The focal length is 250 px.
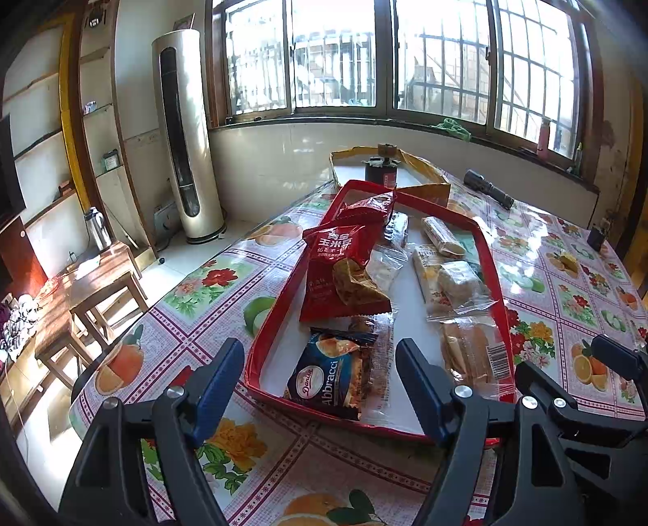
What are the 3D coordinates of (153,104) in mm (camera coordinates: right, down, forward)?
(-1295, -1243, 1294)

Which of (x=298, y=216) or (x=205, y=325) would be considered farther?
(x=298, y=216)

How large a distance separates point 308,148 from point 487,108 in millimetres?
1110

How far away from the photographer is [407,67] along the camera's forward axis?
3.450 ft

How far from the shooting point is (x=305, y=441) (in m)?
0.14

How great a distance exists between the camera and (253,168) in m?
1.70

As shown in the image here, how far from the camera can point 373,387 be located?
0.495 ft

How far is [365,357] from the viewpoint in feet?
0.48

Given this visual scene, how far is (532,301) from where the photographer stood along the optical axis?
0.820ft

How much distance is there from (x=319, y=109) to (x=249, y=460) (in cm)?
168.9

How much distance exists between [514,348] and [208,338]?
11.90 inches

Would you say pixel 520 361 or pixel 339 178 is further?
pixel 339 178

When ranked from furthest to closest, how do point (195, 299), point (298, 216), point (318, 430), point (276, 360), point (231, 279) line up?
point (298, 216) > point (231, 279) > point (195, 299) > point (276, 360) > point (318, 430)

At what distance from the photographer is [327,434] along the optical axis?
142 millimetres

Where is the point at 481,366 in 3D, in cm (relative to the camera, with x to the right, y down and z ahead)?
(11.5, 7.4, 14.4)

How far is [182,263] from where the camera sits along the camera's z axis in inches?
63.51

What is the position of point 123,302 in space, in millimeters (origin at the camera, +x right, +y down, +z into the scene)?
(-1209, 223, 1143)

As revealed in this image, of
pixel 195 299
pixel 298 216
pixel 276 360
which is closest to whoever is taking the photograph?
pixel 276 360

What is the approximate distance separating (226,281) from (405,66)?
151.7 cm

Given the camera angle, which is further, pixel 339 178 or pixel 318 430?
pixel 339 178

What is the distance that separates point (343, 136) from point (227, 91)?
1.11 meters

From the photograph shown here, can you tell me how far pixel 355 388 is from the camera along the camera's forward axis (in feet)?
0.43

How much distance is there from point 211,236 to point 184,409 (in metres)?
1.98
